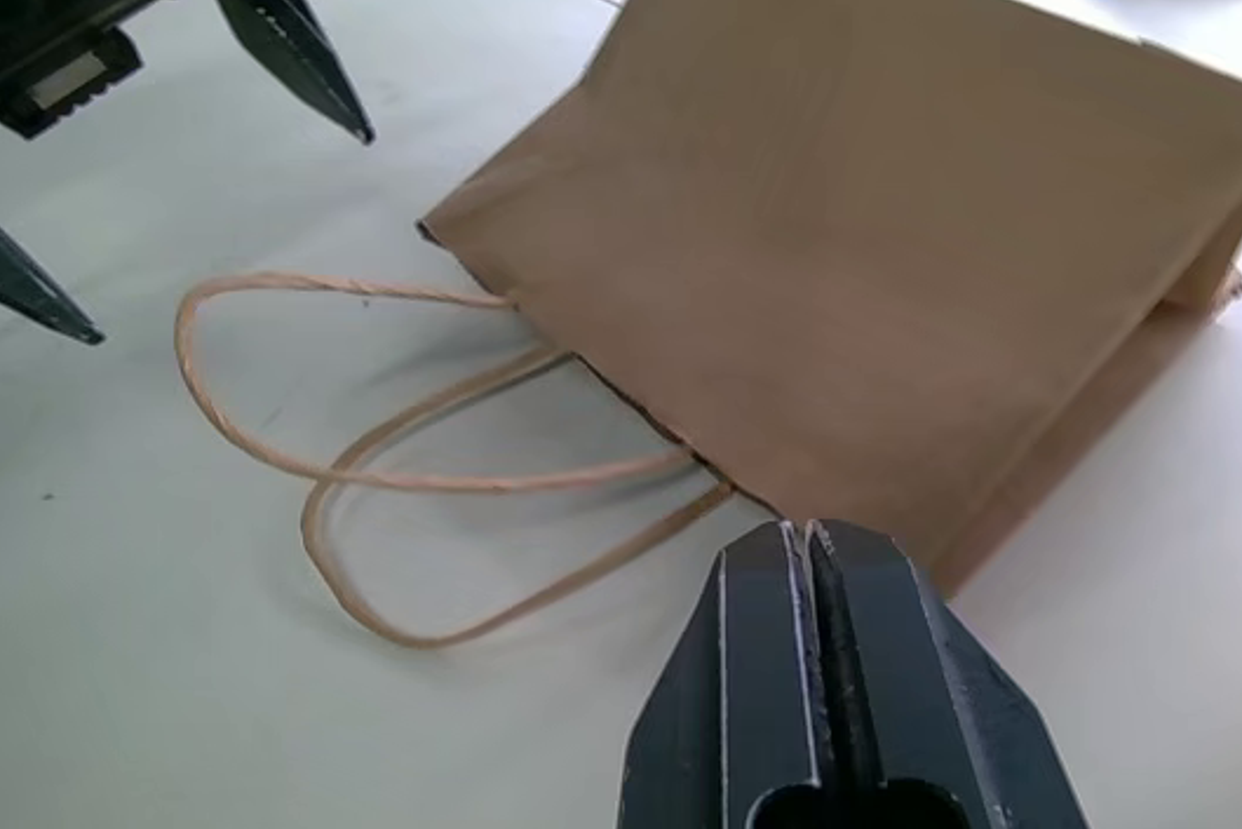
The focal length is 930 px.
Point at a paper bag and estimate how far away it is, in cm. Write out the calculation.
Pixel: (891, 247)
Opposite edges: (674, 437), (1035, 11)
Apparent size = sqrt((1035 - 674)^2 + (437 - 11)^2) = 558 px
Physical size: about 14.2 cm
Distance from the camera = focal length * physical size / apparent size = 930 * 14.2 / 558 = 23.7 cm
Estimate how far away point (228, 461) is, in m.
0.260
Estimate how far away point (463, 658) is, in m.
0.219
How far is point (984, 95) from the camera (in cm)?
23.6
